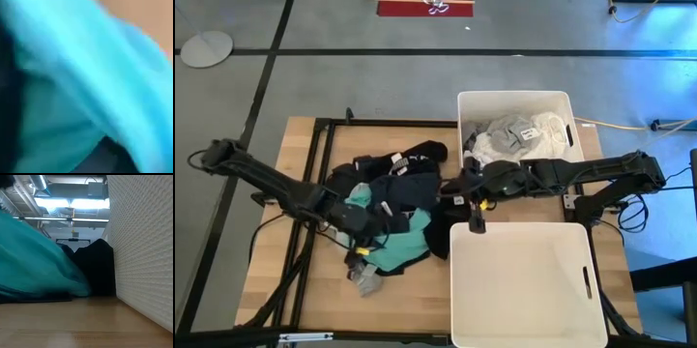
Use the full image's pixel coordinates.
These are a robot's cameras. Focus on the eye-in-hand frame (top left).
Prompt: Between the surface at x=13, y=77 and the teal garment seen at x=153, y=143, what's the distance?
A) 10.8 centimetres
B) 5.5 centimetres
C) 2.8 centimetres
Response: B) 5.5 centimetres

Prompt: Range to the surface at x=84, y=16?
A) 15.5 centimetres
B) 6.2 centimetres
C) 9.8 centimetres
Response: C) 9.8 centimetres

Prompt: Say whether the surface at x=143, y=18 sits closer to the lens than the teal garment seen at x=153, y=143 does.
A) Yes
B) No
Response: B) No

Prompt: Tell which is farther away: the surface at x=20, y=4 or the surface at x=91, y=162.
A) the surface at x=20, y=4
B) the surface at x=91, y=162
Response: A) the surface at x=20, y=4

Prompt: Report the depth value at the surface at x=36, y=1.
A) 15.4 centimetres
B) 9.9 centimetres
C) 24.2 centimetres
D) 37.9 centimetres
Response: B) 9.9 centimetres

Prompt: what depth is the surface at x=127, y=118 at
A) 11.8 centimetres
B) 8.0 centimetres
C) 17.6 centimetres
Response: B) 8.0 centimetres

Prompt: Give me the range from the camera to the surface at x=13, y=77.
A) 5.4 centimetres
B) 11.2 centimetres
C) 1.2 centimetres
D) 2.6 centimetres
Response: B) 11.2 centimetres

